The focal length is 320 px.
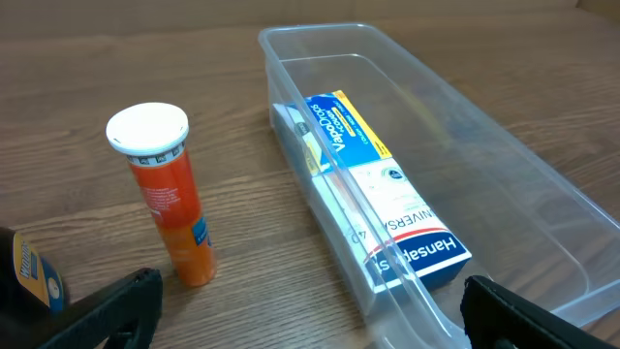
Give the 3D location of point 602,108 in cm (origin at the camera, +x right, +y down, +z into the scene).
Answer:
(42.6, -9.9, 45.6)

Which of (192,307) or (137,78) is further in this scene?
(137,78)

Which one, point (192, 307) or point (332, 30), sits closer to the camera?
point (192, 307)

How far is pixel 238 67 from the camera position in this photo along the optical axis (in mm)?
454

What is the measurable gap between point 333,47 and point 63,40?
1.389 ft

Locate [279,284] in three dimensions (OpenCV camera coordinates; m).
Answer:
(-0.024, 0.081, 0.233)

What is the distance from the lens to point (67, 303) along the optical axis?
0.680 feet

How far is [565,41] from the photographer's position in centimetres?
64.1

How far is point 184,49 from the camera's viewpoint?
478 millimetres

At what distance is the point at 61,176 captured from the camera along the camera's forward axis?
0.29 meters

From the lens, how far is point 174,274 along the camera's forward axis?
23.1 cm

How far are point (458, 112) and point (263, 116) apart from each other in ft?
0.70

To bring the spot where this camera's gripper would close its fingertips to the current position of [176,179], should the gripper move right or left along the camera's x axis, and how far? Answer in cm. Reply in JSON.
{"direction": "left", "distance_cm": 6.3}

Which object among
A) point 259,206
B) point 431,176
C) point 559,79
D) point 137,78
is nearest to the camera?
point 259,206

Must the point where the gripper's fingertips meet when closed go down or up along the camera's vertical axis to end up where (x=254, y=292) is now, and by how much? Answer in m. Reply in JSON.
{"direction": "down", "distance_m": 0.051}

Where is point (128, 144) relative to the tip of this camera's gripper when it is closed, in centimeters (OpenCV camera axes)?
(-7.5, -4.6, 3.4)

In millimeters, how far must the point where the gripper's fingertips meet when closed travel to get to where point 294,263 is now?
155

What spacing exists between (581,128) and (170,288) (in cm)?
51.9

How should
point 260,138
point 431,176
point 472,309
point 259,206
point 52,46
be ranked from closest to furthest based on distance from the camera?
point 472,309 → point 259,206 → point 431,176 → point 260,138 → point 52,46

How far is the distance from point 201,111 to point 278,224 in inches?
7.31

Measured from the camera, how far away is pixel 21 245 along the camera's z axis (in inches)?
6.96

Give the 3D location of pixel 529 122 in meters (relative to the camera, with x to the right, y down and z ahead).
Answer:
(0.290, -0.070, 0.414)

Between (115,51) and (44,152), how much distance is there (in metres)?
0.22

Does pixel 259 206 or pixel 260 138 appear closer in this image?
pixel 259 206

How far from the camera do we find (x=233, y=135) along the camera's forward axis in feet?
1.14

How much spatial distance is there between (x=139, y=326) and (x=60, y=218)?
0.23m

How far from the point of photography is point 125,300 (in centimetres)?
7.7
